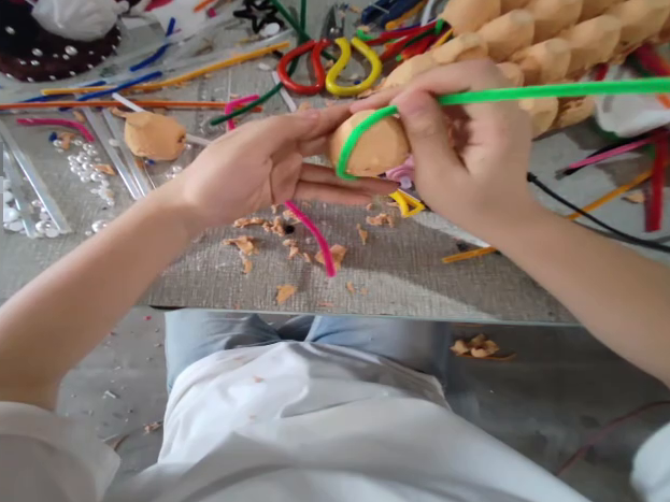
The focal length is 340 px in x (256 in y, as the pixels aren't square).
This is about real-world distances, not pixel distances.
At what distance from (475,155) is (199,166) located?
6.02 inches

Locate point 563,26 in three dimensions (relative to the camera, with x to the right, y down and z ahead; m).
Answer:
(0.209, -0.279, 0.355)

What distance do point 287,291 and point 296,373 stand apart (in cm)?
19.0

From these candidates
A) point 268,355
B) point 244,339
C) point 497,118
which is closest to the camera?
point 497,118

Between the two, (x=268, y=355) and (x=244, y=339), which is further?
(x=244, y=339)

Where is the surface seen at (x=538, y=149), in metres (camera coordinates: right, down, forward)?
(0.189, -0.128, 0.359)

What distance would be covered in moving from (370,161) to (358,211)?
11.4cm

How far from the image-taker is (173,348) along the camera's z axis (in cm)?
54.9

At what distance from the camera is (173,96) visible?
347 millimetres

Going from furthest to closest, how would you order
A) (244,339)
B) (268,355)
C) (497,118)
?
(244,339)
(268,355)
(497,118)

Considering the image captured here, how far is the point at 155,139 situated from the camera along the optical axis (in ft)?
0.865

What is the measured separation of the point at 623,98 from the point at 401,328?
0.413m

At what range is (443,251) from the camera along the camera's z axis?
30.5 cm

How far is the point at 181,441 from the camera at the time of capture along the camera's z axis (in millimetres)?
393

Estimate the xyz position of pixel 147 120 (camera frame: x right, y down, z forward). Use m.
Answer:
(-0.153, -0.143, 0.254)

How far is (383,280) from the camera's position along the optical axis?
0.945 feet

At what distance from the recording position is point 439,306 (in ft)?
0.936

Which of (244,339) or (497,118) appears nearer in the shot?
(497,118)

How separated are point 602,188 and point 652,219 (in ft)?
0.164

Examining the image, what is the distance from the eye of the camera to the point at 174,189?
19.6cm

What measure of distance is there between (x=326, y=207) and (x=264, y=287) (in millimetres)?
110

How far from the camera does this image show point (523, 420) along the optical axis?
1158mm
